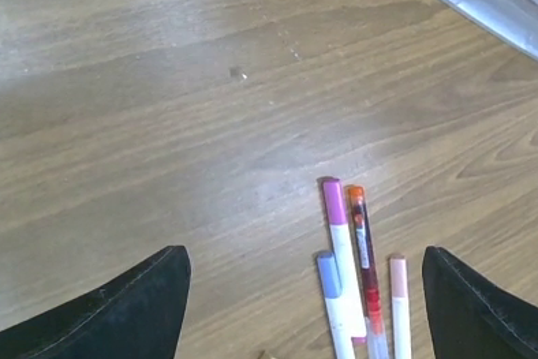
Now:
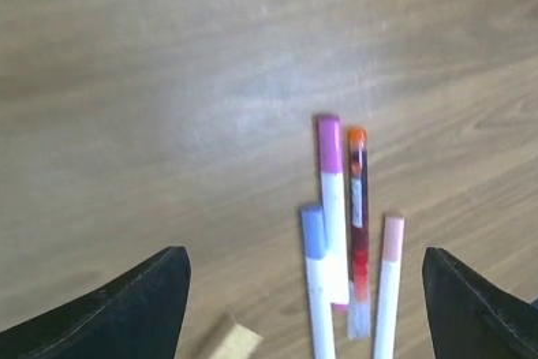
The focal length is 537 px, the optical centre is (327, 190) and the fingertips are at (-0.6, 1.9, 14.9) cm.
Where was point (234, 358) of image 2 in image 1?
out of view
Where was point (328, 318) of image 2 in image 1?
[350, 351]
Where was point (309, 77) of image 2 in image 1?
[311, 149]
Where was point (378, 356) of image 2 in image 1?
out of view
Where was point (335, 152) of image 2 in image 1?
[339, 207]
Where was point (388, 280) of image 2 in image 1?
[399, 314]
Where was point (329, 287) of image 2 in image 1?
[348, 323]
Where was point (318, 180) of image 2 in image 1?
[328, 231]
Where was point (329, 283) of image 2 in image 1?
[348, 319]
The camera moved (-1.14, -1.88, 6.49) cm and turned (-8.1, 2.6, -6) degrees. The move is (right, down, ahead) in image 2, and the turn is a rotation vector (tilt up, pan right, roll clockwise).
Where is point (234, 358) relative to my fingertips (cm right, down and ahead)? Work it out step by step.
Match in image 1: out of view, so can't triangulate
Depth by eye ≈ 29.5 cm
Right of the camera = (x - centre x) * depth / focal length = (234 - 327) * 29.5 / 537 = -5.1 cm
Down from the camera = (y - centre y) * depth / focal length = (358 - 190) * 29.5 / 537 = 9.2 cm
From the fingertips = (right, down, depth) - fingertips = (-5.1, 9.2, 29.5) - (-0.6, 1.9, 14.9) = (-4.5, 7.3, 14.6) cm
Between the fingers? no
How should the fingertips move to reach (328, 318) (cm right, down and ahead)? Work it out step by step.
Match in image 1: (350, 351)
Lens distortion: small
With the camera's turn undone = (350, 351) rotated by (8.1, -2.6, 6) degrees = (313, 271)
Parallax in y = 271 - 318 = -47 px
Pixels from centre = 271 - 190 = 81 px
Depth = (focal length * move down - pixels from centre * move ahead) / parallax = (537 * (-1.88) - 81 * 6.49) / (-47) = (-1009.56 - 525.69) / (-47) = -1535.25 / (-47) = 32.7 cm
Right of the camera = (x - centre x) * depth / focal length = (328 - 327) * 32.7 / 537 = 0.1 cm
Down from the camera = (y - centre y) * depth / focal length = (318 - 190) * 32.7 / 537 = 7.8 cm
From the fingertips = (right, down, depth) - fingertips = (0.1, 7.8, 32.7) - (-0.6, 1.9, 14.9) = (0.7, 5.9, 17.8) cm
Between the fingers? no
